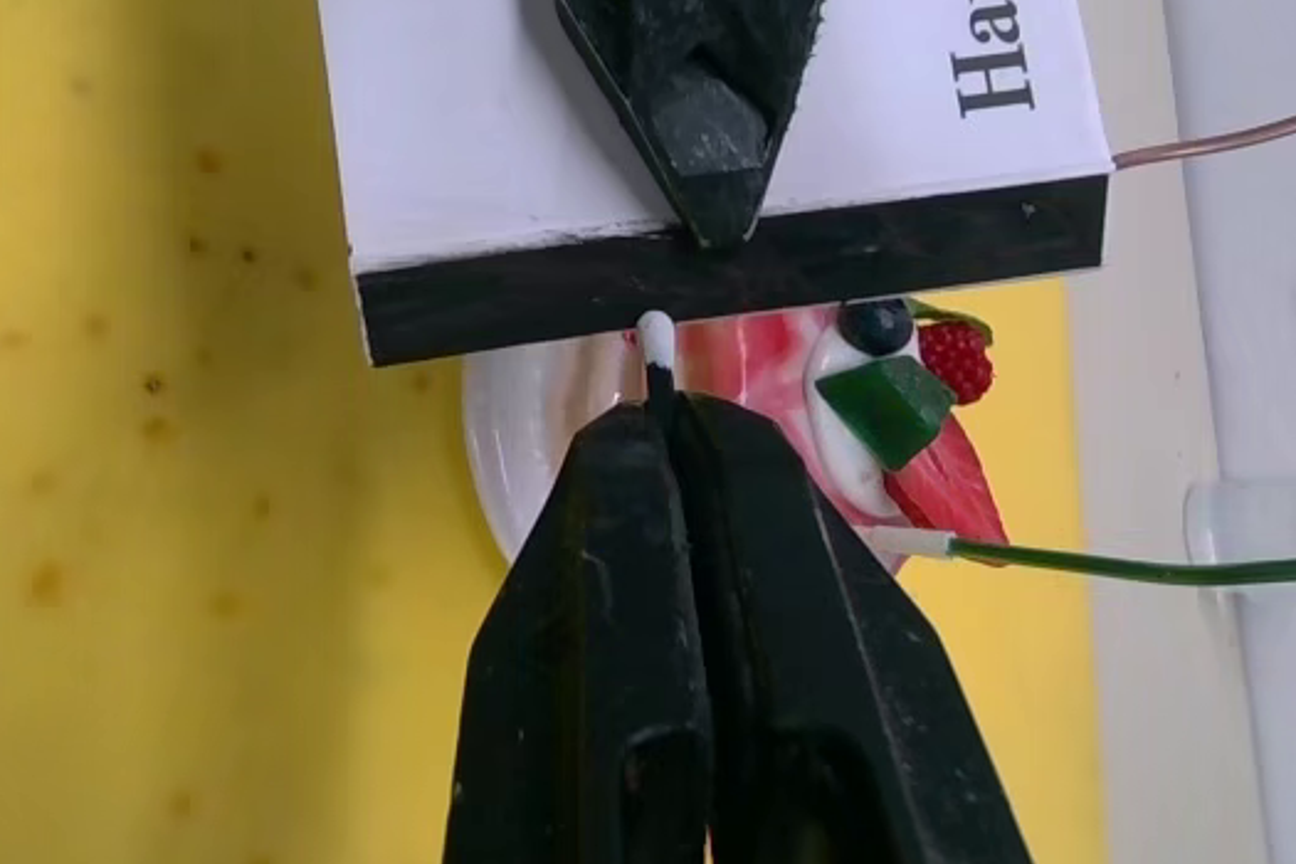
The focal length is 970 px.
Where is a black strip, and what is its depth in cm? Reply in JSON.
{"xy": [734, 267], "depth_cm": 12.1}
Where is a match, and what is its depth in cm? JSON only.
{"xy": [657, 349], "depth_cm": 11.0}
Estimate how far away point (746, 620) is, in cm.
6.5
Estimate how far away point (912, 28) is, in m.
0.119
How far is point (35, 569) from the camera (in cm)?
16.0
